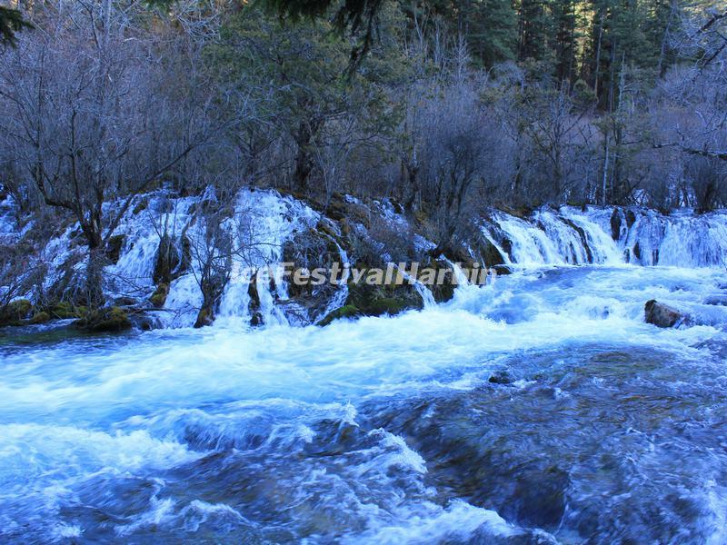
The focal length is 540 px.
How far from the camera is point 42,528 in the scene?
4.20 meters

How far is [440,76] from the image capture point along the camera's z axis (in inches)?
825

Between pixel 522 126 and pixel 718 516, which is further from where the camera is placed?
pixel 522 126

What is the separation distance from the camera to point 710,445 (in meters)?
5.27

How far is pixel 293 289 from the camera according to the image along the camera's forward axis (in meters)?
11.4

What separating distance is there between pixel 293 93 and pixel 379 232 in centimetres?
437

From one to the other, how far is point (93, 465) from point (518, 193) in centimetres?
1930

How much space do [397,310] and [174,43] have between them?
39.7ft

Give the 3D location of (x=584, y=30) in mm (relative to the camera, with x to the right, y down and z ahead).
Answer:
(17185, -18808, 42312)

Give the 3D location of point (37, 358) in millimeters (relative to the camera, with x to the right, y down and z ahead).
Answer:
(-4928, 1299, 8242)

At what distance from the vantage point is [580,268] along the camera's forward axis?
53.9ft

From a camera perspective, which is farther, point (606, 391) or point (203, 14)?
point (203, 14)

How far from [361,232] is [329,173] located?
8.97ft

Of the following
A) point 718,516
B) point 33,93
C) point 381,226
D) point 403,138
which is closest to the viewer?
point 718,516

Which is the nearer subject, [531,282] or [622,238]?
[531,282]

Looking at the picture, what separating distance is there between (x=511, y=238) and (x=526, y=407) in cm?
1124

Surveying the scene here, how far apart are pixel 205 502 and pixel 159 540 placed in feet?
1.76

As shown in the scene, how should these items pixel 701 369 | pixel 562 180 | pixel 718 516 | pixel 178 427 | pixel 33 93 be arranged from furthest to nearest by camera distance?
pixel 562 180 → pixel 33 93 → pixel 701 369 → pixel 178 427 → pixel 718 516

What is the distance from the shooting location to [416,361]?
27.9 feet

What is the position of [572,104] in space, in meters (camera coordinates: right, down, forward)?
(8.95, -7.20, 23.28)

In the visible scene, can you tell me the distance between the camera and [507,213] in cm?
1877

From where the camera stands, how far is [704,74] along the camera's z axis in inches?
526

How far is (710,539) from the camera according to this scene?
12.9 feet
